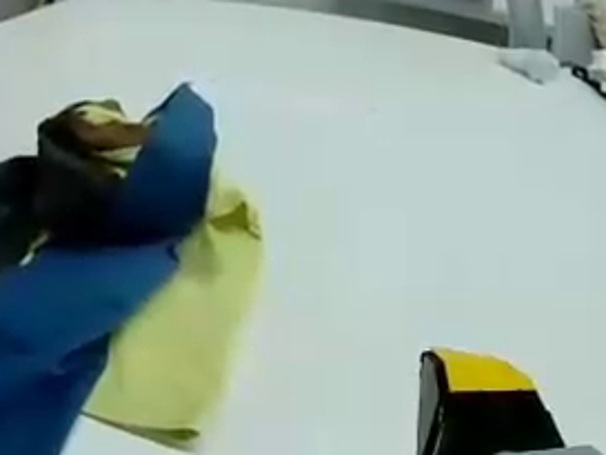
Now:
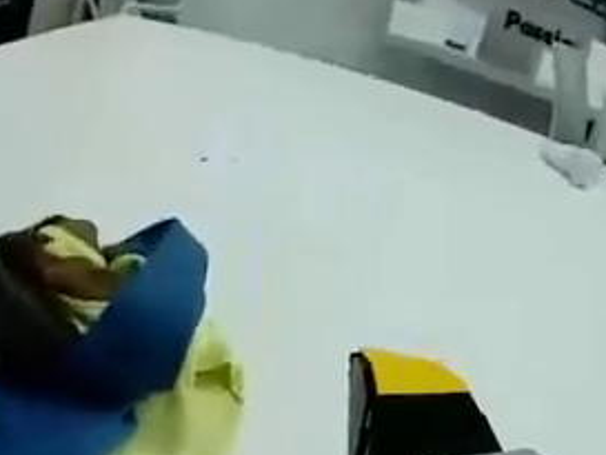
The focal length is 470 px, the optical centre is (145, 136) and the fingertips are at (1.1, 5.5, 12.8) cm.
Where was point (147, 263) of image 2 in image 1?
[166, 117]
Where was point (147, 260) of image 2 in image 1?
[165, 116]
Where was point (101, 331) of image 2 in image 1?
[137, 173]
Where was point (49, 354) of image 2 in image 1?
[96, 210]
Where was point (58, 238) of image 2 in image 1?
[92, 111]
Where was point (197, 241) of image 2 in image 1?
[204, 101]
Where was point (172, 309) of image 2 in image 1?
[192, 144]
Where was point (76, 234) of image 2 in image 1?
[105, 107]
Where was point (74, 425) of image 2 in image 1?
[126, 262]
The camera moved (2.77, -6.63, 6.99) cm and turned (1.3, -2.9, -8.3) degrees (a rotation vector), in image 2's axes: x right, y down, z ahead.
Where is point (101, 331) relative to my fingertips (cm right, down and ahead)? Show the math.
In image 1: (137, 173)
Lens distortion: too large to triangulate
Depth by eye ≈ 20.6 cm
Right of the camera ≈ -2.1 cm
Down from the camera ≈ 9.1 cm
Offset = (right, down, depth) - fingertips = (-2.1, 9.1, 20.6) - (1.1, 5.5, 12.8) = (-3.2, 3.6, 7.8) cm
If I closed now, would that point be between the fingertips? no
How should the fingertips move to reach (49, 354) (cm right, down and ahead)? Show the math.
In image 1: (96, 210)
Lens distortion: too large to triangulate
Depth by eye ≈ 21.6 cm
Right of the camera ≈ -4.8 cm
Down from the camera ≈ 11.0 cm
Offset = (right, down, depth) - fingertips = (-4.8, 11.0, 21.6) - (1.1, 5.5, 12.8) = (-5.9, 5.5, 8.8) cm
If I closed now, would that point be between the fingertips? no
